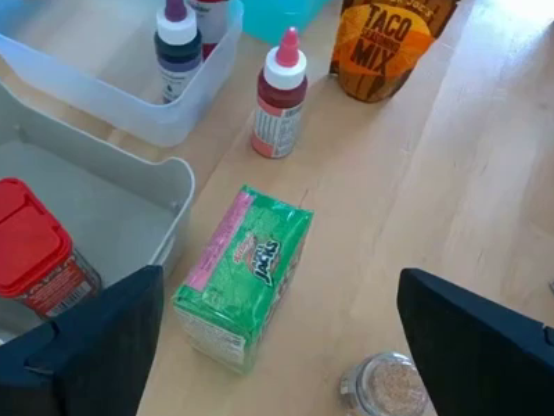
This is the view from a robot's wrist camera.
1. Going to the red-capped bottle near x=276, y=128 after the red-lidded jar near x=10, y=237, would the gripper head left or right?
right
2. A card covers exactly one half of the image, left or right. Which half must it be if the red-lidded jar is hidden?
left
